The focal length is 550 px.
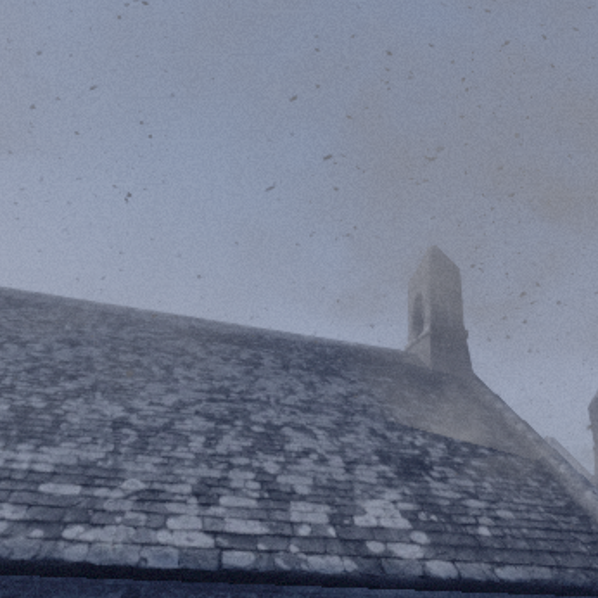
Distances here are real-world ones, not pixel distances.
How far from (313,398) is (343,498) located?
3.47 meters

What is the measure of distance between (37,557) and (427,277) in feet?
43.9

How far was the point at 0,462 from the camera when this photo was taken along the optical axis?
8.72m

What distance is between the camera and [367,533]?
8780mm

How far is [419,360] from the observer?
54.5 ft

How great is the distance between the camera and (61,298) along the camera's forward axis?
1535 cm

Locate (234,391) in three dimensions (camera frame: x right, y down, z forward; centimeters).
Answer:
(-133, 202, 1228)

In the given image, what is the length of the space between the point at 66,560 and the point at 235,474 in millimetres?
2952

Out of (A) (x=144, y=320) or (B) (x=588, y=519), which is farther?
(A) (x=144, y=320)

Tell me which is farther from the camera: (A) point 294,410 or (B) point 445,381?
(B) point 445,381

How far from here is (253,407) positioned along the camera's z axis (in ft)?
38.8

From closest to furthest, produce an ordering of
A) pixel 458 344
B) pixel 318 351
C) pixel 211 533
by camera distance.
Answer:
pixel 211 533
pixel 318 351
pixel 458 344

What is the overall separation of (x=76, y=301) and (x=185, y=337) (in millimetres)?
3174

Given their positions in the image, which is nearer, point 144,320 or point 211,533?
point 211,533

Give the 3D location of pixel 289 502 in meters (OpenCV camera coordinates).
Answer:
(-0.10, 3.30, 9.13)

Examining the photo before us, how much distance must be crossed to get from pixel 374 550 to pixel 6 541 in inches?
195

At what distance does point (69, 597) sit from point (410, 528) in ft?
16.4

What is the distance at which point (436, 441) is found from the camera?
1204 centimetres

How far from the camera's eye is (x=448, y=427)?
1278 cm

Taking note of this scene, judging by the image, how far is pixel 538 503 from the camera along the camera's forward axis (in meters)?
10.5

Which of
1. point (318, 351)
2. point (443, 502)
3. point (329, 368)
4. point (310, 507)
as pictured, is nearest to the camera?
point (310, 507)

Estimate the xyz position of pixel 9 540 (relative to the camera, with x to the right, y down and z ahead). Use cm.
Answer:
(-354, 300, 738)

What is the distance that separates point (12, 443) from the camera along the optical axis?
918cm
